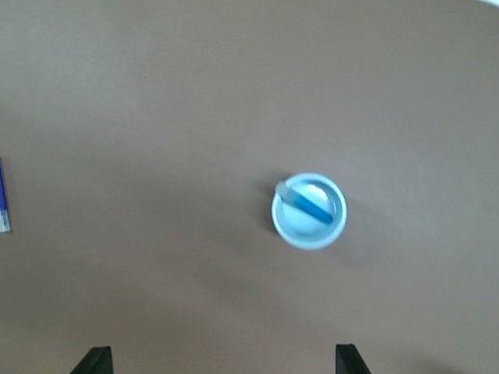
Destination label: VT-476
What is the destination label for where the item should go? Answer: The destination label is VT-476.
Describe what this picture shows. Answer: Seen from above, a small light blue round container holding a blue stick-like piece sits on a plain grey-brown surface, with two dark gripper tips at the bottom edge.
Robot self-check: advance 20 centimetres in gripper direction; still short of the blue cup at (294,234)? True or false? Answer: true
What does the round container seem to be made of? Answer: It seems to be made of plastic.
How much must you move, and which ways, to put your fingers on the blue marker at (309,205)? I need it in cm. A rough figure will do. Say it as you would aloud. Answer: right ten centimetres; up three centimetres; forward thirty-six centimetres
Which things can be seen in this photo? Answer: A light blue round container with a small blue stick-like piece in it, part of a blue and white object at the left edge, and two black gripper tips on a grey-brown surface.
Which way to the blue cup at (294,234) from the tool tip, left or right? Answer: right
